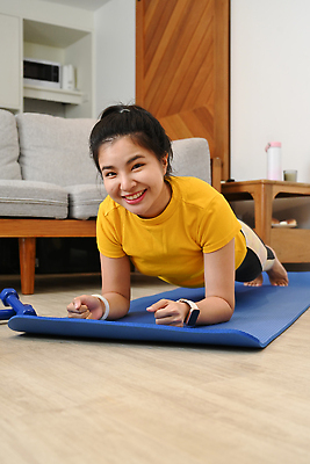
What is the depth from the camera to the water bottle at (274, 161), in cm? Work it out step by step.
Edges: (273, 141), (274, 180)
Real span across the view ≈ 20.0 cm
Span in the image = √((274 - 273)² + (180 - 141)²) = 39 px
Focal length ≈ 560 px
Distance = focal length × real span / span in the image = 560 × 20.0 / 39 = 287.2 cm
